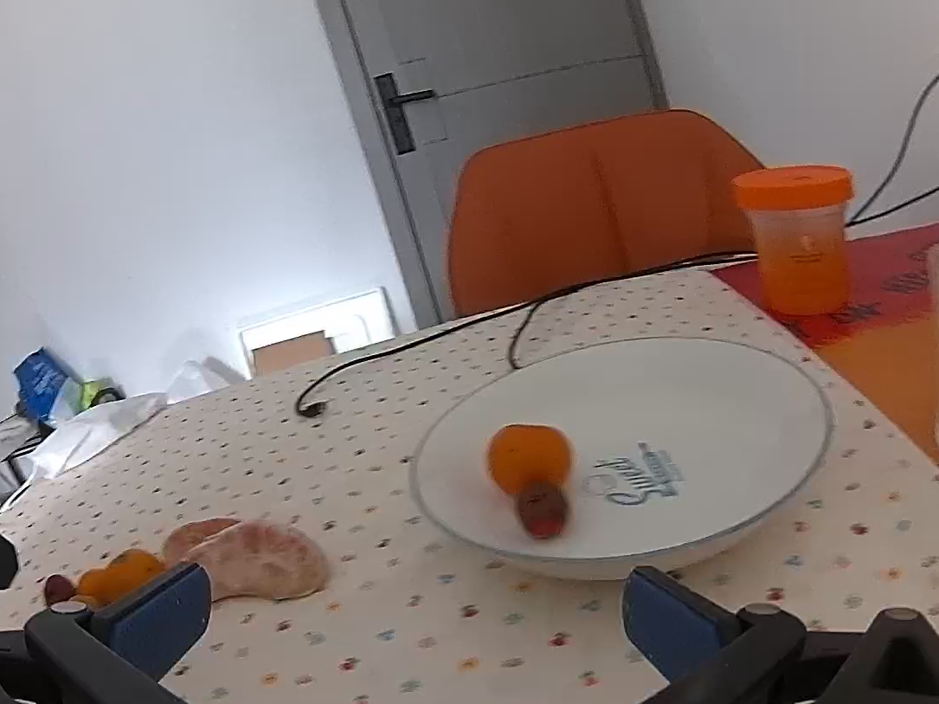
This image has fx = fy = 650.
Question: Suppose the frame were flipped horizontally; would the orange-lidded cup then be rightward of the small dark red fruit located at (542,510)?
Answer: no

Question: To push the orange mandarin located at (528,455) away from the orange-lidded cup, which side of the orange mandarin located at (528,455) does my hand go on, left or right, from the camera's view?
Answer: right

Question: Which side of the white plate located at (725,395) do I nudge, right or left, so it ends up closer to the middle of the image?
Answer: right

